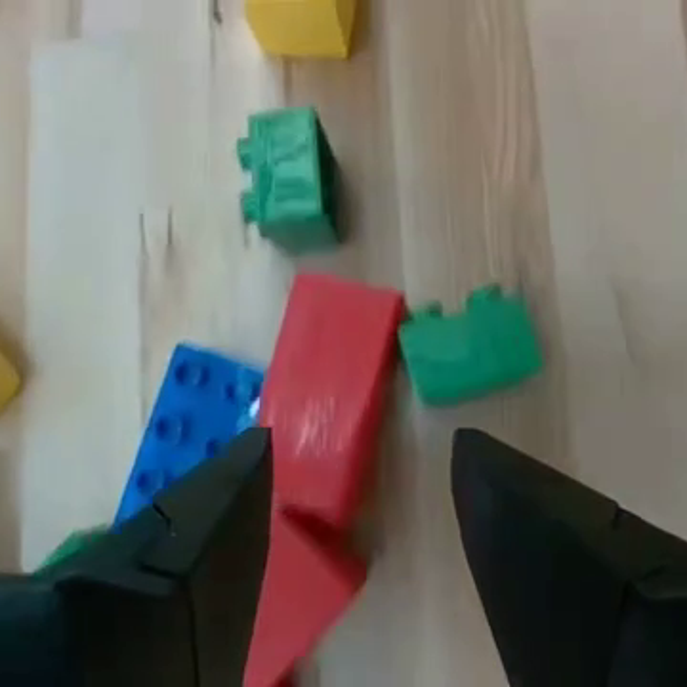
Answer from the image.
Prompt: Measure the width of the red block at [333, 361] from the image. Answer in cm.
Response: approx. 3.2cm

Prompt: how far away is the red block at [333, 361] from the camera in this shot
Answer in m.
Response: approx. 0.161m

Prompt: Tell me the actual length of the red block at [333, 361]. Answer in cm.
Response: approx. 6.1cm

